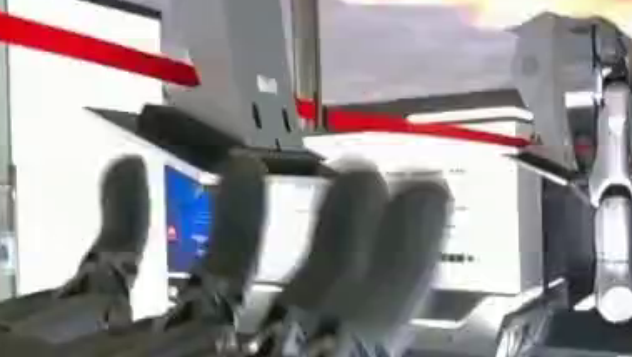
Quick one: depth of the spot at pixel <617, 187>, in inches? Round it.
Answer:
Roughly 71 in from the viewpoint.
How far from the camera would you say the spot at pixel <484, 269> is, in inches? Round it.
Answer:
It's roughly 304 in from the lens.
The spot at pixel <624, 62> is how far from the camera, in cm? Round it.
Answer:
Roughly 183 cm from the viewpoint.
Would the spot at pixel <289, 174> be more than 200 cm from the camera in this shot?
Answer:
nope
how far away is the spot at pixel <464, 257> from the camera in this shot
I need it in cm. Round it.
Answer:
About 779 cm from the camera.
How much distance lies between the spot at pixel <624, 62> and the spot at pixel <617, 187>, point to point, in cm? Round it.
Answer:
approx 32 cm
